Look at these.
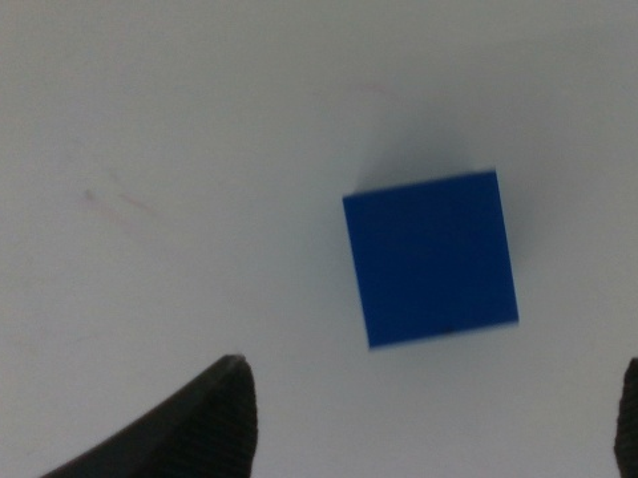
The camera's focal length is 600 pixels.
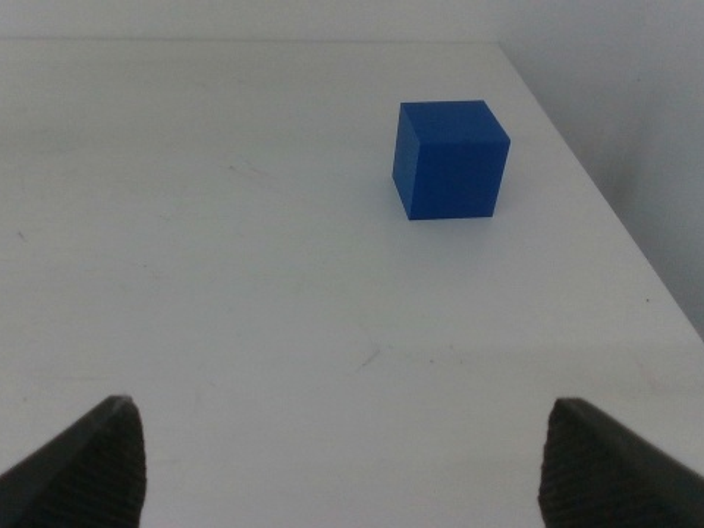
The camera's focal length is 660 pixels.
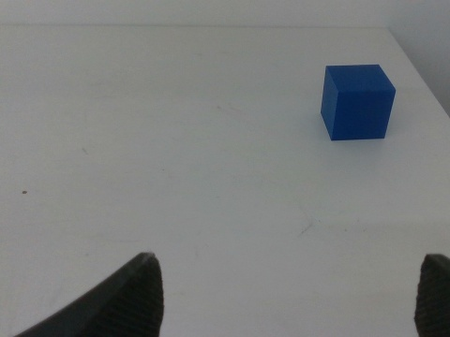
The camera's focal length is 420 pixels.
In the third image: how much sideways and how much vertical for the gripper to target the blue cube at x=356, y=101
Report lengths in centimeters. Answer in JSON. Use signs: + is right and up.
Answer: {"right_cm": 6.7, "up_cm": 0.3}
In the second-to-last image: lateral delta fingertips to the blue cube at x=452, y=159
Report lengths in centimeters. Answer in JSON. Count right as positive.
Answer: {"right_cm": 6.9}
